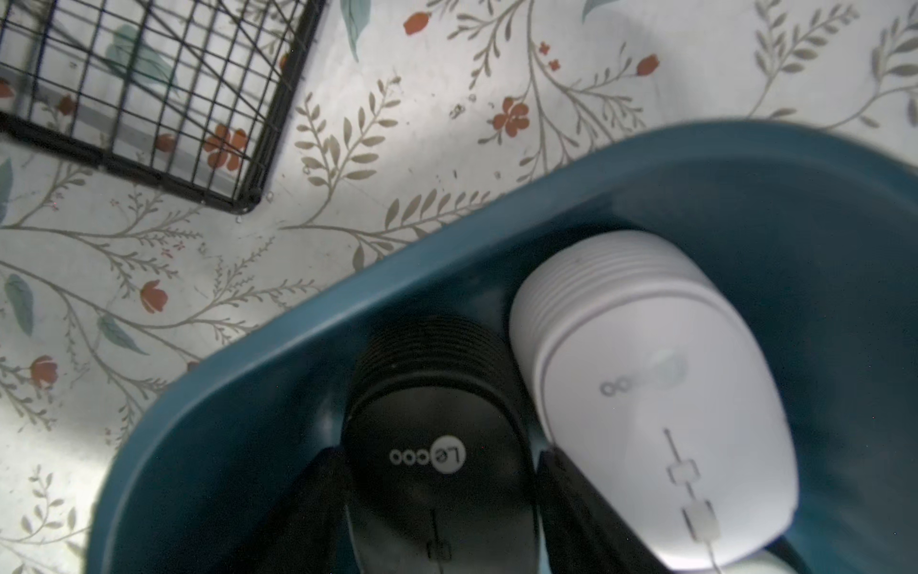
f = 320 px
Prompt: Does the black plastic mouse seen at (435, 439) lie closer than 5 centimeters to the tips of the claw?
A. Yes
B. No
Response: A

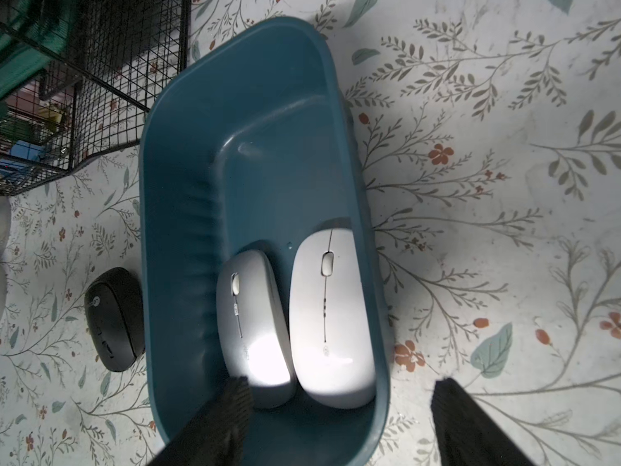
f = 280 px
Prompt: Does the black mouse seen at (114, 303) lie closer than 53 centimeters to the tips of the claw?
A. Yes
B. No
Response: A

